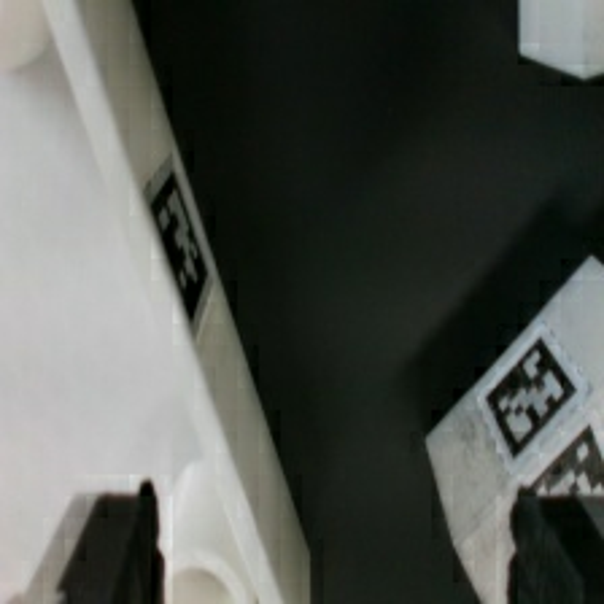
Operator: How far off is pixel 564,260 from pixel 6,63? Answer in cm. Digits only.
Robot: 16.3
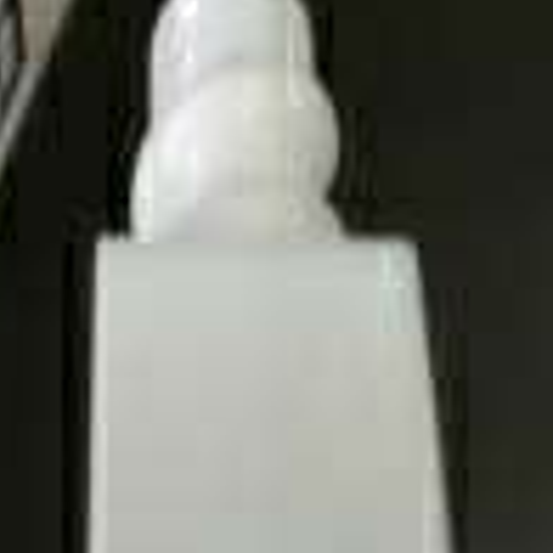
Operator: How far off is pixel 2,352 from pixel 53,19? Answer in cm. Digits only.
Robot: 4.2
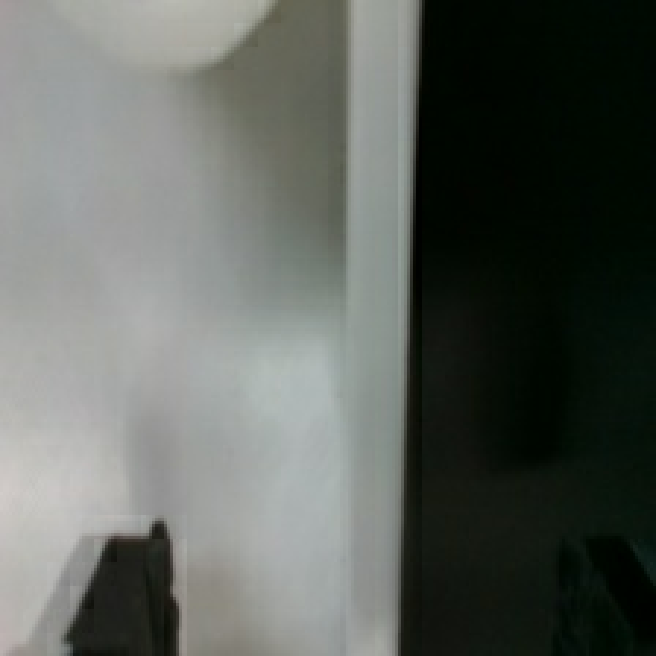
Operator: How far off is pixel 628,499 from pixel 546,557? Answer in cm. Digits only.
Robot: 2.0
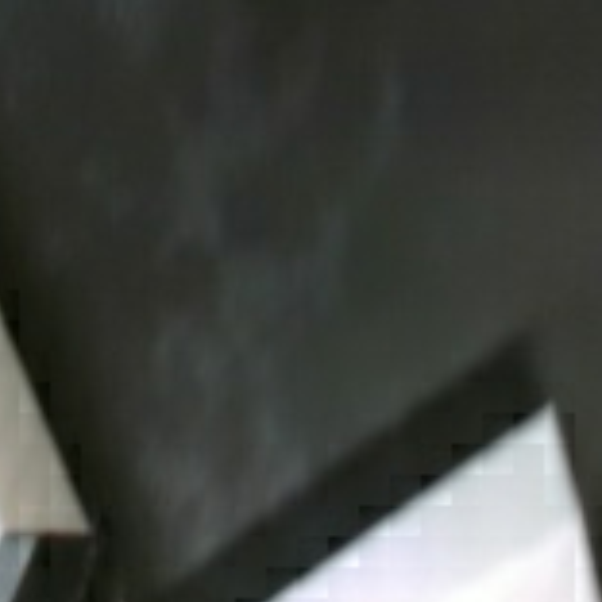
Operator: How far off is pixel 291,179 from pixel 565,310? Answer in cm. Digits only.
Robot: 8.0
